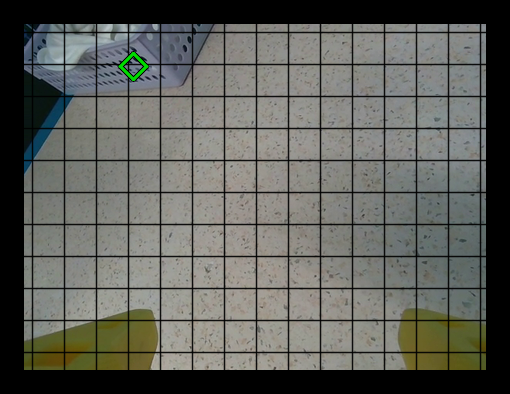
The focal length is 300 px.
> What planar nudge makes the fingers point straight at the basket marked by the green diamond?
It needs 18.1 cm to the left and 7.0 cm up.
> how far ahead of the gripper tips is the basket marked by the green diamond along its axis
35.7 cm or so.
